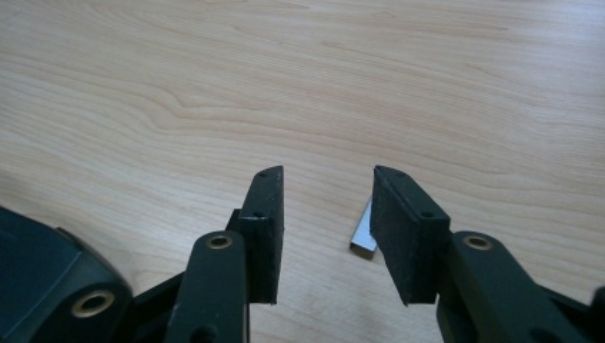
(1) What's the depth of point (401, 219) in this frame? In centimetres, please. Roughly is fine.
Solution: 8 cm
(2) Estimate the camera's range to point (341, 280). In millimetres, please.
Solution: 148 mm
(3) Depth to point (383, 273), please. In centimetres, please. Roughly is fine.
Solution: 15 cm
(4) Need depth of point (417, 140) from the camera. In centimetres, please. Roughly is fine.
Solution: 19 cm
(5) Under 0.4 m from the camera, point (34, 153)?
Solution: Yes
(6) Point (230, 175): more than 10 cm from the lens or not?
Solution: Yes
